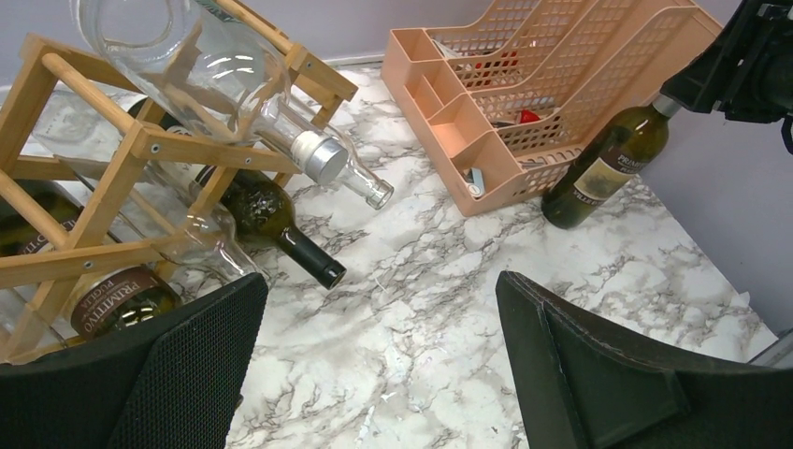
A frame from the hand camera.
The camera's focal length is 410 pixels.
If the camera pans right, will the wine rack at (56, 63) drift toward the middle of the frame?
No.

From which side should air be blown at the wine rack at (56, 63) to move it toward the photo's middle, left or right?
Left.

If the dark wine bottle at (122, 296) were moved farther out on its current side of the gripper, which way would it go in the image, right or left?
Left.

Seen from the wrist camera, if a straight sideways move brings the gripper against the dark wine bottle at (122, 296), which side of the dark wine bottle at (122, 296), right or left, gets touched?
Right.

